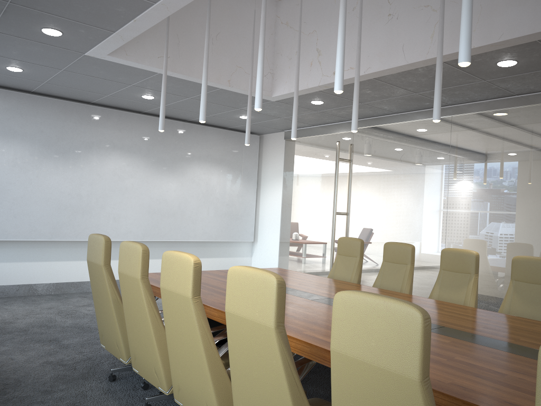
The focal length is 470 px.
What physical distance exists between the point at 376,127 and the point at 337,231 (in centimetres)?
210

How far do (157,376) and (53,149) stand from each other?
586 centimetres

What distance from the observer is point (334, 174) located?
9178mm

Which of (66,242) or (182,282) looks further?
(66,242)

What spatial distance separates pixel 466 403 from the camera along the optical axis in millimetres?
2138

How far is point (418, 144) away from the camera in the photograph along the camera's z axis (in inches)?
305

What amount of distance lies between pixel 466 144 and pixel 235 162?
512 centimetres

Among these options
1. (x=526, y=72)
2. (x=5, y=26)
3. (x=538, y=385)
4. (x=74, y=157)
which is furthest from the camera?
(x=74, y=157)

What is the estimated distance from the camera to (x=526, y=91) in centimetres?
627

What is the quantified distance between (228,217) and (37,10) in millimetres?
6489

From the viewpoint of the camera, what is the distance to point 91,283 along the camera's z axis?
4.47 metres

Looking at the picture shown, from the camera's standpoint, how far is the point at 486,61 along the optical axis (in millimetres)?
5193

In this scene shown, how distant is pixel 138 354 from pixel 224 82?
13.9 ft

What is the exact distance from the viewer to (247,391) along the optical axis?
101 inches

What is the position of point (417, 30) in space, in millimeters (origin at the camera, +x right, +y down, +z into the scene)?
(1674, -1963, 5331)

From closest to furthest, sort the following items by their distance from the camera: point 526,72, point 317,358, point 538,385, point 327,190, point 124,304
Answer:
1. point 538,385
2. point 317,358
3. point 124,304
4. point 526,72
5. point 327,190

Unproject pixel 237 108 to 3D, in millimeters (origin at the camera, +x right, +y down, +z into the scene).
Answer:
(-588, -1690, 8349)

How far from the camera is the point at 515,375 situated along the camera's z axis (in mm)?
2536

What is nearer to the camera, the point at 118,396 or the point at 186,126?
the point at 118,396

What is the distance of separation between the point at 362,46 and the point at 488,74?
5.10 ft

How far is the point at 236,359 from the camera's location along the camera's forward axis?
2.60 m

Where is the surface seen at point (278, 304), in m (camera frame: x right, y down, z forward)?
(0.04, 0.49, 2.27)

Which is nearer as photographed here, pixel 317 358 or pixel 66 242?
pixel 317 358
